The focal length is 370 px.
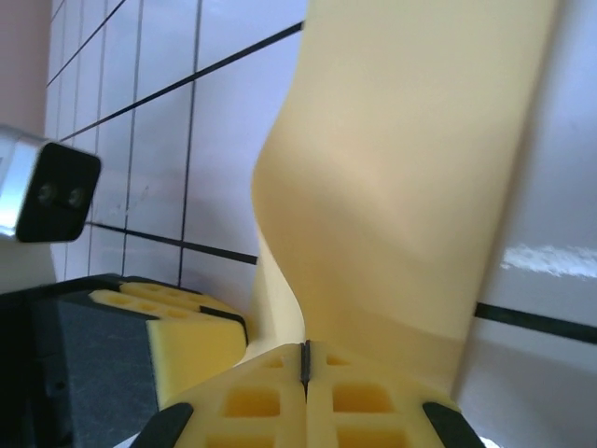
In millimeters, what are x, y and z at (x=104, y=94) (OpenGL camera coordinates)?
(-187, 128, -352)

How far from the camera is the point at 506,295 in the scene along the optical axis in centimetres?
9.2

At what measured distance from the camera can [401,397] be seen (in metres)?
0.064

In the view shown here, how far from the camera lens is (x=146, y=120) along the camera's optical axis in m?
0.270

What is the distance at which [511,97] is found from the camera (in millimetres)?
91

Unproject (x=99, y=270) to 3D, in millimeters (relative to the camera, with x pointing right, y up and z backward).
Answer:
(-184, -39, -339)

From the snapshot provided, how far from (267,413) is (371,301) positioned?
0.185 ft

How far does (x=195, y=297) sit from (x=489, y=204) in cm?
13.5

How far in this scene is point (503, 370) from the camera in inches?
3.61

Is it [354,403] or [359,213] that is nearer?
[354,403]

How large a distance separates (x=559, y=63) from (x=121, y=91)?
1.061 feet

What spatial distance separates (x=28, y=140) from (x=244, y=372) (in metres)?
0.131

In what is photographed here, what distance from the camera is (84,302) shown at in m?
0.133

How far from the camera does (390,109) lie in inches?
4.55

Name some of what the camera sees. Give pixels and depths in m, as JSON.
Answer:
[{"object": "paper", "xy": [401, 187], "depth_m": 0.111}]

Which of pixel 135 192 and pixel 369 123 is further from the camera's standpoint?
pixel 135 192

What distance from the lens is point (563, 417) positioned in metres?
0.082
